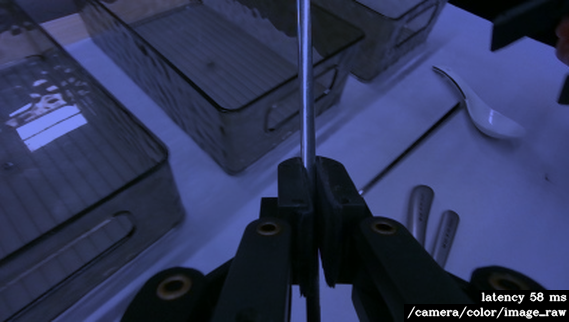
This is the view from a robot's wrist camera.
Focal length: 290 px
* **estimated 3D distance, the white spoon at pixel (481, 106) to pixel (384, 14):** 0.15 m
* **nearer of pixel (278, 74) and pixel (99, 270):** pixel (99, 270)
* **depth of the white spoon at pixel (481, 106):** 0.32 m
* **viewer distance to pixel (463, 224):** 0.24 m
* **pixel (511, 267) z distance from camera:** 0.22 m
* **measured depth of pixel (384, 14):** 0.29 m
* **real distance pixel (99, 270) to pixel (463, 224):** 0.26 m
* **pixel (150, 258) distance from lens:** 0.20 m
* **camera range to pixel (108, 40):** 0.28 m
